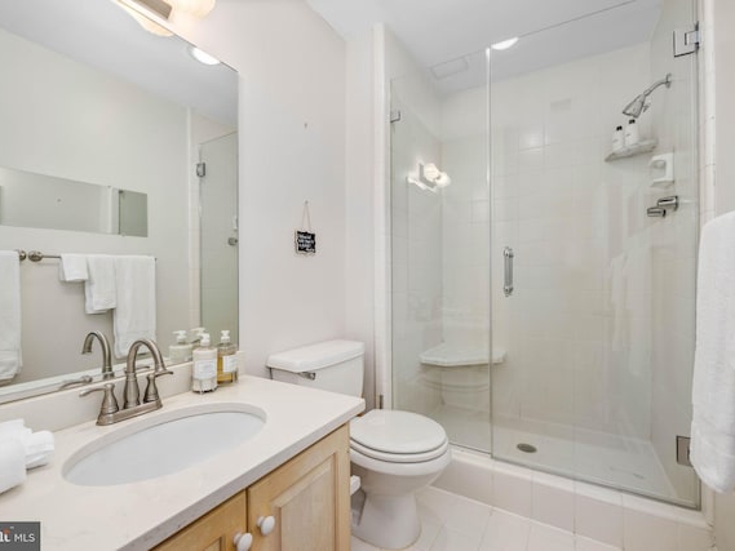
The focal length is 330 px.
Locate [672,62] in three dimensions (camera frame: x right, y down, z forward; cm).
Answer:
(138, -96, 151)

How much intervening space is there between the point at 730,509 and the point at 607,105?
2.00m

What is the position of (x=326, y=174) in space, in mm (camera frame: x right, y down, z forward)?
(-220, -537, 1766)

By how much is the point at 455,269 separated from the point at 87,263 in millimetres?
2055

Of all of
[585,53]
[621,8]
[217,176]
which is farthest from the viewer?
[585,53]

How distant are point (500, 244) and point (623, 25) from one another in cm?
129

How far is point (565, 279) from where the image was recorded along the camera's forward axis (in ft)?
6.87

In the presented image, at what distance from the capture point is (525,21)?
1821 mm

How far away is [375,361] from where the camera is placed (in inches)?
72.2

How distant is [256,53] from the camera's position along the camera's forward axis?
137cm

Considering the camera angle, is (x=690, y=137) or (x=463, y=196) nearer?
(x=690, y=137)

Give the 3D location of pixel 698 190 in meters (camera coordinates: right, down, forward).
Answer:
(1.33, -0.34, 1.35)

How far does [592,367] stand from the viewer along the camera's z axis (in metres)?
1.99

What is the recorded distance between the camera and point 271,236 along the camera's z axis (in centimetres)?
143

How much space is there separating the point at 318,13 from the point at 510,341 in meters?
2.22

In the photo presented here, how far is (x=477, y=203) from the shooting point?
2.34 metres

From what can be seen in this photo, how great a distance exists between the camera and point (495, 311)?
7.31ft

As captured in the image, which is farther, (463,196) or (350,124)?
(463,196)

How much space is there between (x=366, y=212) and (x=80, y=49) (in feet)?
4.19

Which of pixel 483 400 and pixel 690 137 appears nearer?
pixel 690 137

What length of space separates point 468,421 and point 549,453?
0.45 metres

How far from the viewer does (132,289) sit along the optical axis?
975 millimetres

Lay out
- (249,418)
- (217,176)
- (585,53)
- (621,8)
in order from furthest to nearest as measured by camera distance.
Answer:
(585,53), (621,8), (217,176), (249,418)
